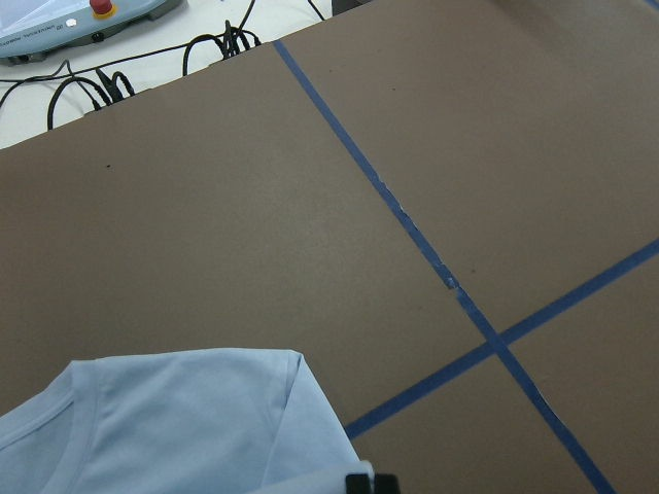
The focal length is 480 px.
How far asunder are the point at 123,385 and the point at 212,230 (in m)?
0.144

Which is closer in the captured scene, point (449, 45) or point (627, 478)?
point (627, 478)

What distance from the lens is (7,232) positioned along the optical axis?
0.430 metres

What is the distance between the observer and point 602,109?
0.466 meters

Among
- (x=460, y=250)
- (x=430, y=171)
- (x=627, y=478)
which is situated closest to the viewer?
(x=627, y=478)

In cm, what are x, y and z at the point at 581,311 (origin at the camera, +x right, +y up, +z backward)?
(19.3, -5.1, -36.7)

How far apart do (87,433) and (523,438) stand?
1.005 ft

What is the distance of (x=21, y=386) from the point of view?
1.183ft

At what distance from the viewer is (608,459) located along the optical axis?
1.033ft

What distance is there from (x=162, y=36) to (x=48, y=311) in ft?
1.604

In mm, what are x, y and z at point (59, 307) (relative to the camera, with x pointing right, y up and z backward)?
(-223, -51, -391)

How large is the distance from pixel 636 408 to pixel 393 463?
0.174 meters

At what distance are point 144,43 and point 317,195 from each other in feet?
1.501

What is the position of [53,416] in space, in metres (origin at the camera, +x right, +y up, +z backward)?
(-0.204, -0.126, -0.348)

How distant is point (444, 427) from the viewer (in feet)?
1.082

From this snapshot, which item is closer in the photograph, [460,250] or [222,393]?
[222,393]

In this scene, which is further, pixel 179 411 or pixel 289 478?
pixel 179 411

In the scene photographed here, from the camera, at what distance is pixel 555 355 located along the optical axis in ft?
1.151

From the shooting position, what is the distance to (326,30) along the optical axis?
0.543 meters

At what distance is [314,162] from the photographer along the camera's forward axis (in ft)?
1.481

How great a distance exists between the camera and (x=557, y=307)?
369 mm

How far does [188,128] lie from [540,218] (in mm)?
344

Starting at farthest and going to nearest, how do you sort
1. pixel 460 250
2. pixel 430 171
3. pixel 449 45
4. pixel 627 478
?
pixel 449 45, pixel 430 171, pixel 460 250, pixel 627 478
